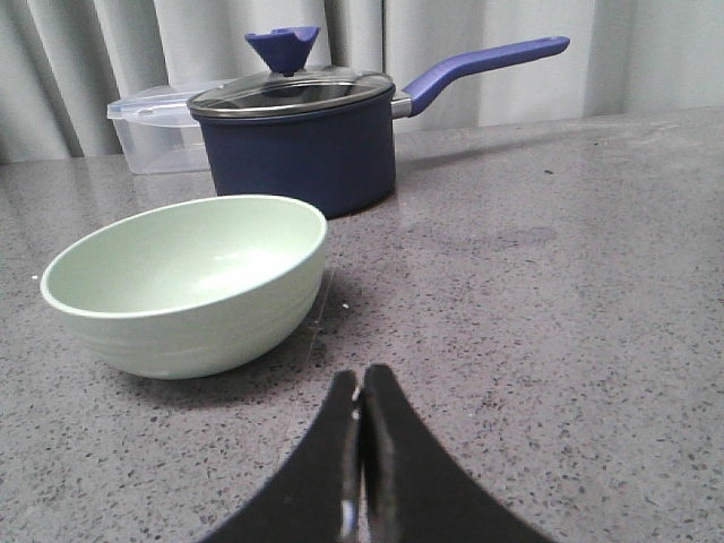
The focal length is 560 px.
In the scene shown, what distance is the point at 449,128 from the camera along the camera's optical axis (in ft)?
2.223

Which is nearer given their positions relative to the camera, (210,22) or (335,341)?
(335,341)

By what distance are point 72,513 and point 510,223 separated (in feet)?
1.019

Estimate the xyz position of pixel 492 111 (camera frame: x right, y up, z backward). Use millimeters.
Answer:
(159, 174, -663)

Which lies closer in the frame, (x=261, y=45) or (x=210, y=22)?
(x=261, y=45)

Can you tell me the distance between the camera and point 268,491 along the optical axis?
72 mm

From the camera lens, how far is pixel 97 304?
11.23 inches

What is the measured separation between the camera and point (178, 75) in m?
0.684

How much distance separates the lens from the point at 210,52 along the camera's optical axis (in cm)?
67.7

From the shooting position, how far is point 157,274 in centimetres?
32.6

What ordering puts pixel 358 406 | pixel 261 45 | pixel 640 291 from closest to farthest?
pixel 358 406 < pixel 640 291 < pixel 261 45

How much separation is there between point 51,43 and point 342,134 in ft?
1.538

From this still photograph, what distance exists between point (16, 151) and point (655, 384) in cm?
78.5

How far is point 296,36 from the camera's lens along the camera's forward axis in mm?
429

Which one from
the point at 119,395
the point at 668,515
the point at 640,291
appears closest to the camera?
the point at 668,515

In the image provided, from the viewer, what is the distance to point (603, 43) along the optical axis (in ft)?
2.038

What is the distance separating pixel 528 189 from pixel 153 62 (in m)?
0.502

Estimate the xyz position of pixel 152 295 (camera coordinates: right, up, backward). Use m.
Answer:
(-0.118, -0.021, -0.319)

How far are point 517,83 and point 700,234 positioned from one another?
35.0cm

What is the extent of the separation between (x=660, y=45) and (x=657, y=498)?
0.588 meters

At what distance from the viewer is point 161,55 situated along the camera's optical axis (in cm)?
70.3

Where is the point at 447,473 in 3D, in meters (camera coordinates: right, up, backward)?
(0.012, -0.029, -0.075)

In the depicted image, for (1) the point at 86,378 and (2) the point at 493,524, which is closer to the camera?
(2) the point at 493,524
